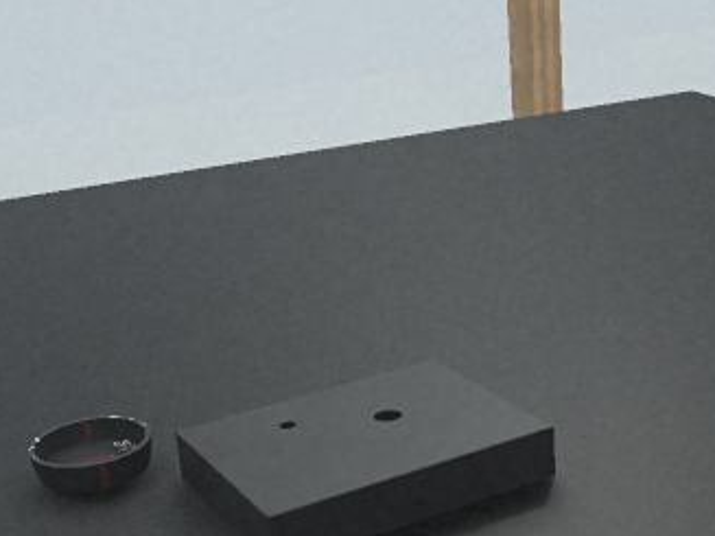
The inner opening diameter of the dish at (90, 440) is 1.9 inches.
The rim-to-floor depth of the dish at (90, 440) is 0.4 inches.
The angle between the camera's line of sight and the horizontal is 17°.
